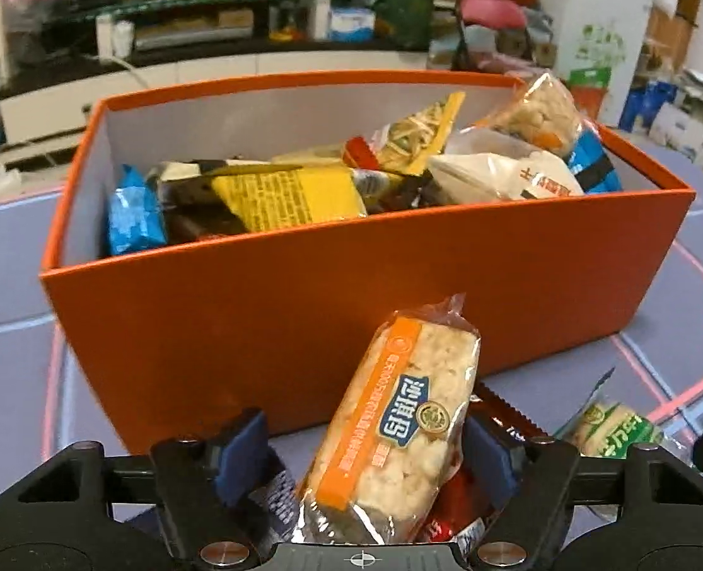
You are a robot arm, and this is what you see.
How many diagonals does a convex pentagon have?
A convex pentagon has five diagonals.
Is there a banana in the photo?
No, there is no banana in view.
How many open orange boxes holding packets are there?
There is one.
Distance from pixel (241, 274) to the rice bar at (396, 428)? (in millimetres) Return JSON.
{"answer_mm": 62}
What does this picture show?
An open orange box filled with wrapped snacks sits on a bluish cloth with pink lines, with more snacks lying in front of it near a black gripper.
